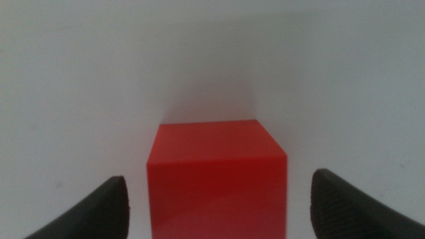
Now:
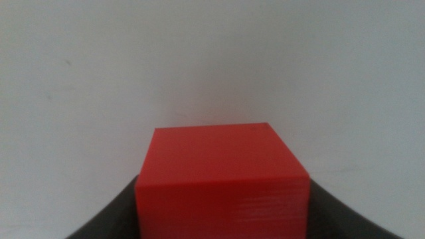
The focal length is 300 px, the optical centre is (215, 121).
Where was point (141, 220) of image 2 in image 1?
on the gripper
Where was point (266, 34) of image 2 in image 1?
out of view
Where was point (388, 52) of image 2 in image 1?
out of view
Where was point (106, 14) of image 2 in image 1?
out of view
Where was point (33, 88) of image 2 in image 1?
[382, 173]
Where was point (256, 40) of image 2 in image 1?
out of view
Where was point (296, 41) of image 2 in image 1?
out of view
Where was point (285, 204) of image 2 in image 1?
moved
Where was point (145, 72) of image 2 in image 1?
out of view
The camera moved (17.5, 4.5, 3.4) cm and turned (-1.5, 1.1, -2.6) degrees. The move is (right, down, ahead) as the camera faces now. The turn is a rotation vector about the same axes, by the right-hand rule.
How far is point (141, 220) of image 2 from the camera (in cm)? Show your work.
Same point in image 1: it moves with the camera, so can't triangulate
Estimated depth ≈ 9.0 cm
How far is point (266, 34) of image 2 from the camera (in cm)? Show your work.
Same point in image 1: out of view, so can't triangulate
Estimated depth ≈ 14.4 cm
